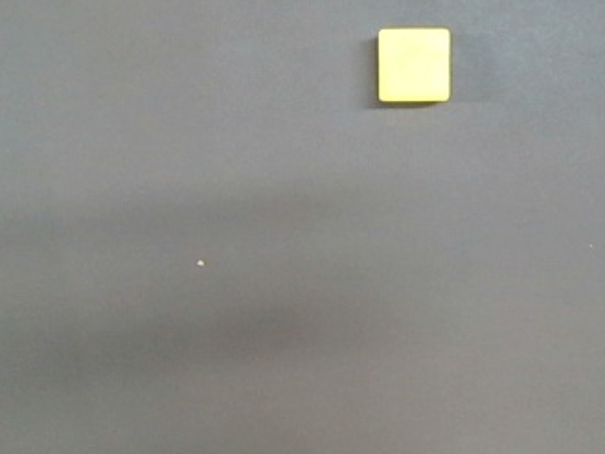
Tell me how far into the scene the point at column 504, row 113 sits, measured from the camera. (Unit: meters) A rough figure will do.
Depth: 0.53 m.

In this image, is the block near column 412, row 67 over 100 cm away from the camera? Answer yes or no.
no

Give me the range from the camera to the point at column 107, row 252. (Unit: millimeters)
586 mm from the camera.

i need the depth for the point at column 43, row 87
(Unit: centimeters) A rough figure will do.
It's about 57 cm away.

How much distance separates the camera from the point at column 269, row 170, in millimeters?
That's 560 mm.

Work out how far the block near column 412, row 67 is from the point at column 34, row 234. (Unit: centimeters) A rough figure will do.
Just about 33 cm.

